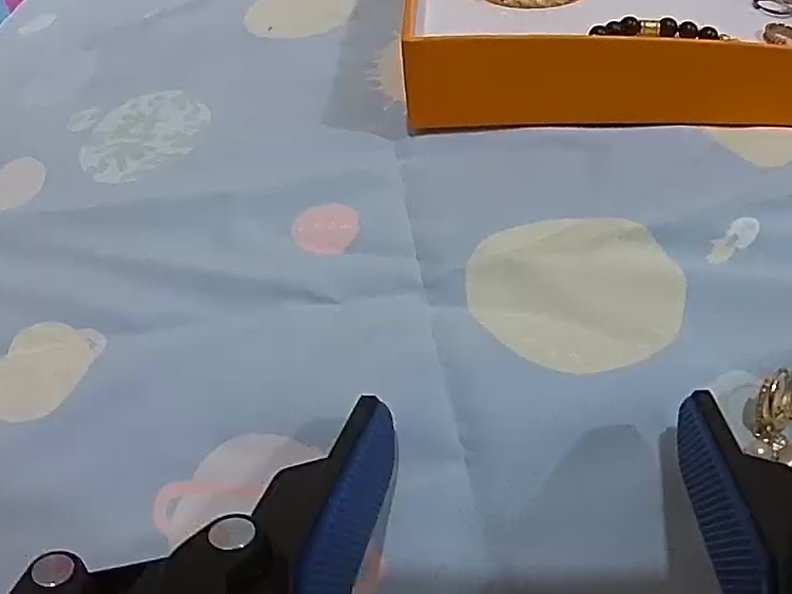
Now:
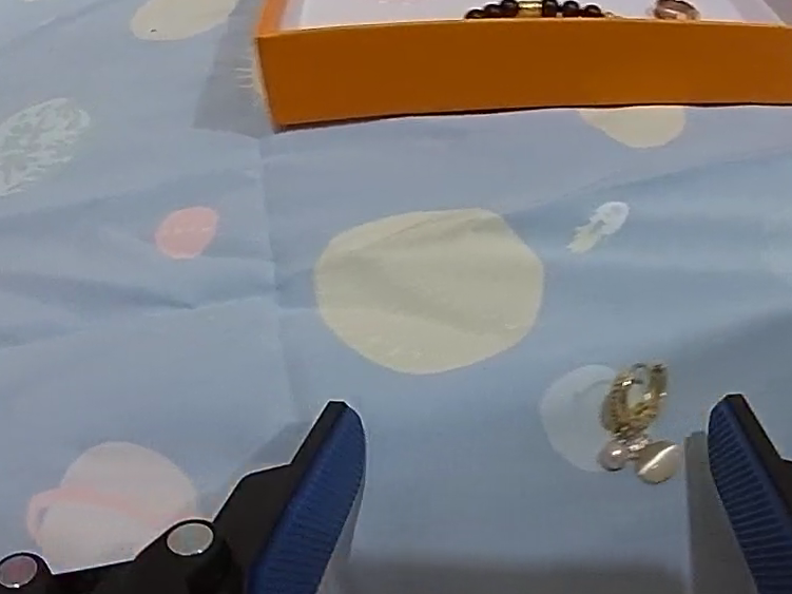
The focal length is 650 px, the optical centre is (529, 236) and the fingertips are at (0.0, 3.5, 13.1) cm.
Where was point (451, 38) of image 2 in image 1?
[581, 52]
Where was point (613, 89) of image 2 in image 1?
[733, 109]
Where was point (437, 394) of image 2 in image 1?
[590, 394]
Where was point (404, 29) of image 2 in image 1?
[536, 41]
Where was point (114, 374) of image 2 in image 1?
[253, 366]
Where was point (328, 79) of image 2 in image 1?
[465, 86]
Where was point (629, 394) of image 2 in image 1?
[774, 397]
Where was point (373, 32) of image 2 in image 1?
[508, 42]
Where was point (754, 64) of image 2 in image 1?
out of view
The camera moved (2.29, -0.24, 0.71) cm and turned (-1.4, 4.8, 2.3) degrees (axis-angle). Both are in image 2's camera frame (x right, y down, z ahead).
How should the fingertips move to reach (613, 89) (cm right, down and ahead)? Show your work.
In image 1: (733, 109)
Lens distortion: too large to triangulate
Estimated depth ≈ 19.8 cm
Right of the camera = (x − centre x) × depth / focal length = (613 − 529) × 19.8 / 650 = 2.6 cm
Down from the camera = (y − centre y) × depth / focal length = (89 − 236) × 19.8 / 650 = -4.5 cm
Offset = (right, down, depth) − fingertips = (2.6, -4.5, 19.8) − (0.0, 3.5, 13.1) = (2.6, -8.0, 6.7) cm
Between the fingers? no
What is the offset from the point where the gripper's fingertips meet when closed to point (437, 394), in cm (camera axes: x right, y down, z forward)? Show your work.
In image 1: (590, 394)
Lens distortion: small
Corrected for the turn = (590, 394) rotated by (1.4, -4.8, -2.3) degrees = (541, 375)
Parallax in x = 541 − 437 = 104 px
Pixels from centre = 541 − 529 = 12 px
Depth = (focal length × move right − pixels from centre × move ahead) / parallax = (650 × 2.29 − 12 × 0.71) / 104 = (1488.5 − 8.52) / 104 = 1479.98 / 104 = 14.2 cm
Right of the camera = (x − centre x) × depth / focal length = (437 − 529) × 14.2 / 650 = -2.0 cm
Down from the camera = (y − centre y) × depth / focal length = (394 − 236) × 14.2 / 650 = 3.5 cm
Offset = (right, down, depth) − fingertips = (-2.0, 3.5, 14.2) − (0.0, 3.5, 13.1) = (-2.0, 0.0, 1.1) cm
Between the fingers? maybe
